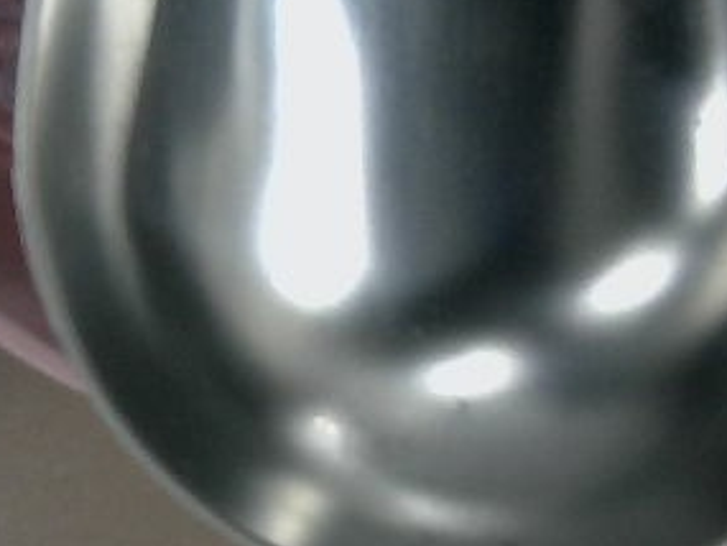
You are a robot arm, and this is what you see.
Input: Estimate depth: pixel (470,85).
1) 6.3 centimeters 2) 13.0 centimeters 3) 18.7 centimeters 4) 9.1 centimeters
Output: 2
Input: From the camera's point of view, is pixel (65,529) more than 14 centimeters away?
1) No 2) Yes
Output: 2
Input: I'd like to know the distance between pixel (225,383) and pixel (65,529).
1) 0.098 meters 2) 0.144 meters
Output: 2
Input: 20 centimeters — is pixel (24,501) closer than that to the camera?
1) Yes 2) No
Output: 2
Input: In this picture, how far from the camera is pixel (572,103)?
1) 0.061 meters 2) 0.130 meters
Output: 2
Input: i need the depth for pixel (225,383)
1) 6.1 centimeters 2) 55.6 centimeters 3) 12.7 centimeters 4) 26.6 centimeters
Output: 3
